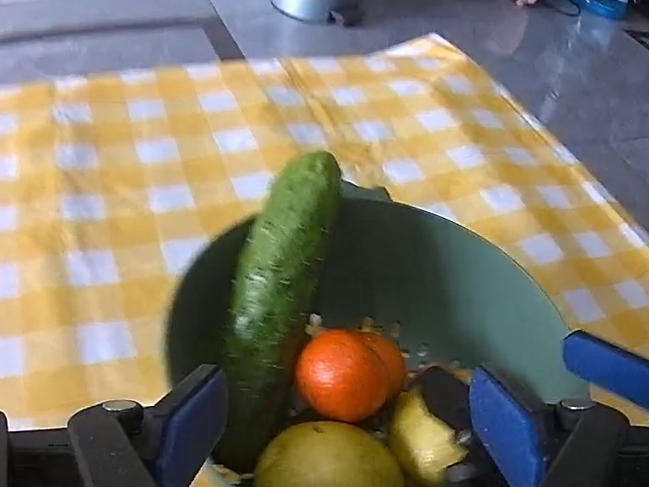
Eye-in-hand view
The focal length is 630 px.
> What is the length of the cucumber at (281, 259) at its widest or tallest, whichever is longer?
About 15.2 cm.
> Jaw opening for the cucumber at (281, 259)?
About 3.5 cm.
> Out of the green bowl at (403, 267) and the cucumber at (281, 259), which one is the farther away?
The green bowl.
